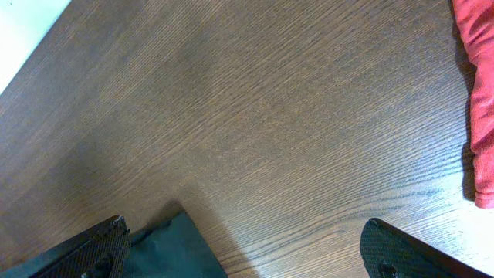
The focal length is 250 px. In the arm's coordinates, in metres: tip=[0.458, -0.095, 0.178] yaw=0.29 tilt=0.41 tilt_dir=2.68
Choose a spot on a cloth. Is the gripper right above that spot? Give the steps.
Cloth: at (472, 34)
Going straight down, the gripper lands at: (298, 145)
Offset right in the image ≈ 0.136 m
Offset up in the image ≈ 0.101 m
Image right, in the arm's axes = (cos(yaw), sin(yaw)) = (cos(0.29), sin(0.29)) = (0.958, 0.286)
Image up, in the arm's axes = (-sin(yaw), cos(yaw)) = (-0.286, 0.958)
Move = offset right × image right + offset up × image up = 0.136 × (0.958, 0.286) + 0.101 × (-0.286, 0.958) = (0.101, 0.136) m
New position = tip + move = (0.458, -0.095) + (0.101, 0.136) = (0.559, 0.041) m
Distance to move = √(0.101² + 0.136²) = 0.169 m
Lined up (within 0.02 m)? 0.169 ≥ 0.02, so no
